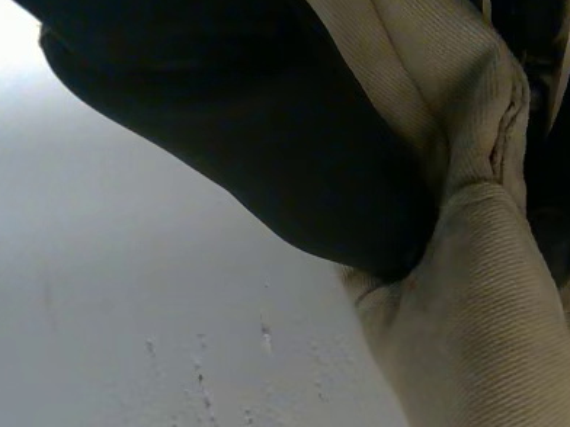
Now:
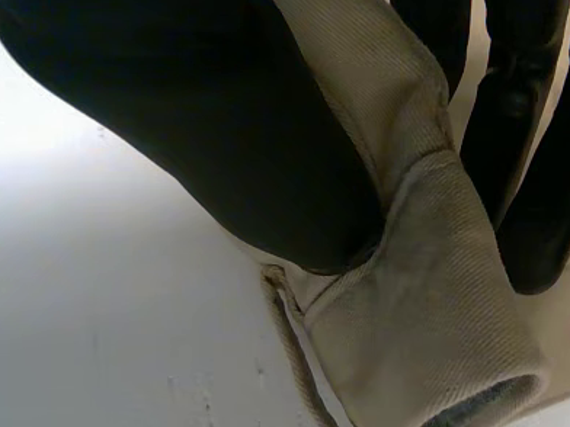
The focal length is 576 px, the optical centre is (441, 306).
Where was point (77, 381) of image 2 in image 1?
[26, 349]
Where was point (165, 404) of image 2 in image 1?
[144, 376]
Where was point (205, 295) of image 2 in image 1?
[190, 235]
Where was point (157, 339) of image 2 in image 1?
[130, 292]
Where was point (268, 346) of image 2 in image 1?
[273, 298]
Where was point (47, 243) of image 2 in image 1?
out of view
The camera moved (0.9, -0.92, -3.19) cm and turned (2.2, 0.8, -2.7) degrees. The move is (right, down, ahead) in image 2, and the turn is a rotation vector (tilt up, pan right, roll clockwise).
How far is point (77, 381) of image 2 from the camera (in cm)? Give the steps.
Same point in image 1: (26, 349)
Lens distortion: too large to triangulate
Estimated depth ≈ 12.8 cm
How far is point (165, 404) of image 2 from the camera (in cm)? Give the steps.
Same point in image 1: (144, 376)
Lens distortion: small
Corrected for the turn = (144, 376) rotated by (-2.2, -0.8, 2.7) degrees = (129, 385)
Disparity in x = 129 - 165 = -36 px
Pixels from centre = 129 - 441 = -312 px
Depth = (focal length * move right - pixels from centre * move ahead) / disparity = (576 * 0.9 - (-312) * (-3.19)) / (-36) = (518.4 - 995.28) / (-36) = -476.88 / (-36) = 13.2 cm
